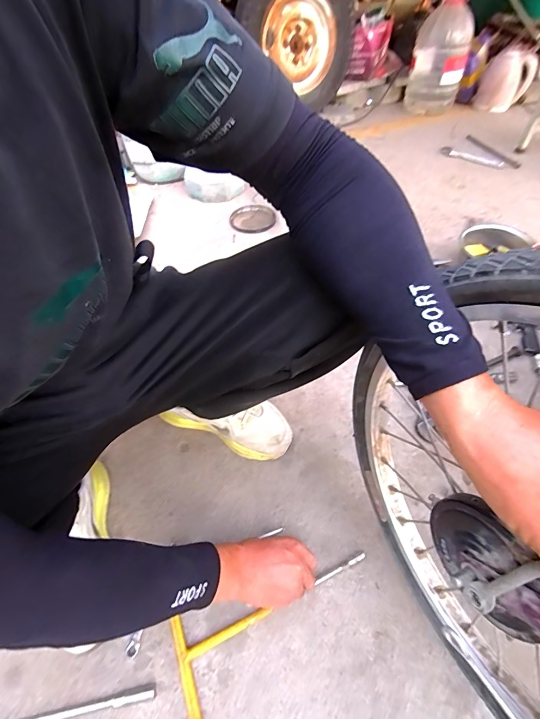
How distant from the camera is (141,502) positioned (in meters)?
0.584

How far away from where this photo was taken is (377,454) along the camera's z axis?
0.479 meters

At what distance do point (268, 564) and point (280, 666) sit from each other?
14.7 centimetres

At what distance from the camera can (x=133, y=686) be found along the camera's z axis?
441 mm

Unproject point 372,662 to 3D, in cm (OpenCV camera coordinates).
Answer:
(13.3, 39.4, 44.8)

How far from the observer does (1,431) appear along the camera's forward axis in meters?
0.328

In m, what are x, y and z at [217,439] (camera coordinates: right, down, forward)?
(-0.098, 0.150, 0.644)

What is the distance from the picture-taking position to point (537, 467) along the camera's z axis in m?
0.175

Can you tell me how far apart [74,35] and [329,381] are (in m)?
0.629

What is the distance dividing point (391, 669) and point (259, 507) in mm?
264

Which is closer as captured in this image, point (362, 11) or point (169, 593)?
point (169, 593)

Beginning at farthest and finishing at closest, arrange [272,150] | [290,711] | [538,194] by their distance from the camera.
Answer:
[538,194]
[290,711]
[272,150]

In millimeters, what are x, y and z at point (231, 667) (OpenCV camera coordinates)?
(-50, 403, 452)

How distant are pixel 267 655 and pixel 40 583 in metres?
0.336

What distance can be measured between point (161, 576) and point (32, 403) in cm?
21.7

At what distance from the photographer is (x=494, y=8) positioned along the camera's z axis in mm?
1598

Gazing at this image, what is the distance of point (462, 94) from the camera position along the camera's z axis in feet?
5.720

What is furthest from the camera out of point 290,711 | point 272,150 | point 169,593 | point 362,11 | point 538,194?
point 362,11

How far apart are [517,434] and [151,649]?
0.535 meters

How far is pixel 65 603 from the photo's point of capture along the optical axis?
275mm

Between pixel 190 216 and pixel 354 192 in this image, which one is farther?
pixel 190 216

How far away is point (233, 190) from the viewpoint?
117.1 centimetres

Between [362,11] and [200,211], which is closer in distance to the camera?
[200,211]
